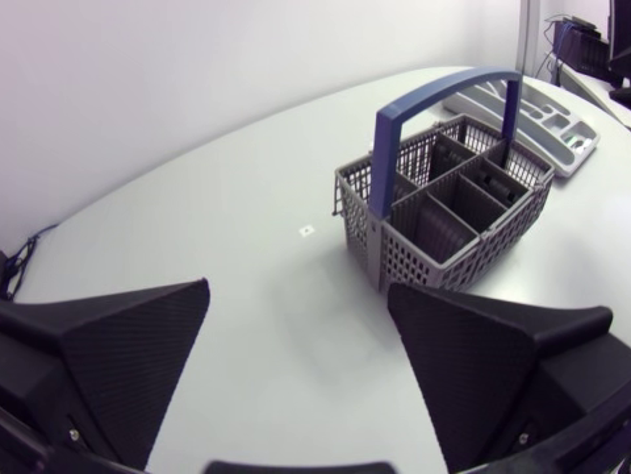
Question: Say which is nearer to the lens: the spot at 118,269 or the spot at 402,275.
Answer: the spot at 402,275

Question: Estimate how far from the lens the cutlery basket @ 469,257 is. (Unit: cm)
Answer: 22.4 cm

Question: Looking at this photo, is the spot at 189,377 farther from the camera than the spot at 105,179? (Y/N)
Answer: N

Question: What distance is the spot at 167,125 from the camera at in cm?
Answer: 56.1 cm

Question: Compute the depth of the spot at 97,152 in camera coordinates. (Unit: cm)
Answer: 50.1 cm

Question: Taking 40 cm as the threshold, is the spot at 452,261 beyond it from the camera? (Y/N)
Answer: N

